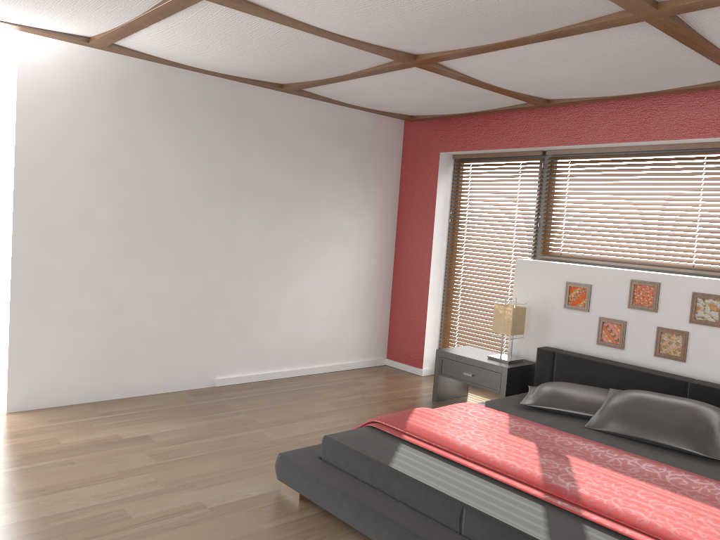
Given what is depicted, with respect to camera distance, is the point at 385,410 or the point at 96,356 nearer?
the point at 96,356

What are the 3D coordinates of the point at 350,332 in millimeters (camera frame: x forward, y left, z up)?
(5935, 90, -592)

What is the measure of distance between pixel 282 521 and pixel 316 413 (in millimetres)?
1666

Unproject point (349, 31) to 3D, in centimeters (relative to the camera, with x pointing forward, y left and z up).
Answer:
(317, 5, 121)

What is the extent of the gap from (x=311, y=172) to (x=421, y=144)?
3.84ft

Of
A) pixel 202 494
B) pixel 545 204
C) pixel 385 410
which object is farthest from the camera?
pixel 545 204

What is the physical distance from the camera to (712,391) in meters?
3.74

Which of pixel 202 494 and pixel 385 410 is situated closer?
pixel 202 494

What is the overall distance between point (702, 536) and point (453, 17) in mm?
2281

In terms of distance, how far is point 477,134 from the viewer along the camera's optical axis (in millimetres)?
5435

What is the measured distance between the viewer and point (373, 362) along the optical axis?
614 centimetres

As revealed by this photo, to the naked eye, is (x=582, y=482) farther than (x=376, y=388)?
No

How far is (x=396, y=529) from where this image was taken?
8.33 feet

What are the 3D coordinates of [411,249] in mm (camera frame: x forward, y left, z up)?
(6031, -500, 201)

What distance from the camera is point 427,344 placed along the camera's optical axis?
233 inches

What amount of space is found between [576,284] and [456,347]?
1.13 metres

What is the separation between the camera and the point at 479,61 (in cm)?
358

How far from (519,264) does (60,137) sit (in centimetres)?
346

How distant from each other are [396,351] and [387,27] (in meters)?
3.77

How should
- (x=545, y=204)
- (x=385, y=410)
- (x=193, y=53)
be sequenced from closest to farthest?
(x=193, y=53) < (x=385, y=410) < (x=545, y=204)

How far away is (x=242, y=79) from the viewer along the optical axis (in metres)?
4.48

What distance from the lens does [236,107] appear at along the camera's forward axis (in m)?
4.91

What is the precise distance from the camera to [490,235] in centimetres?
555
